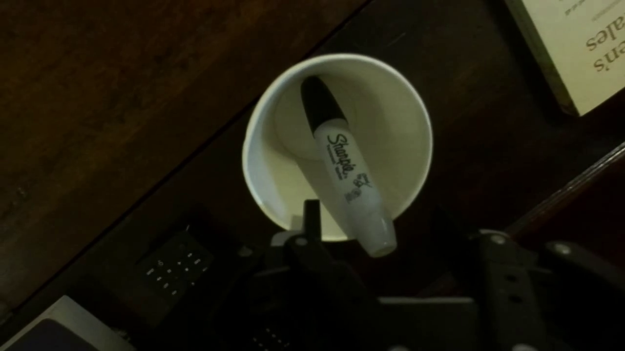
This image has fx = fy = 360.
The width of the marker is 0.02 m.
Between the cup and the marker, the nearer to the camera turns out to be the marker.
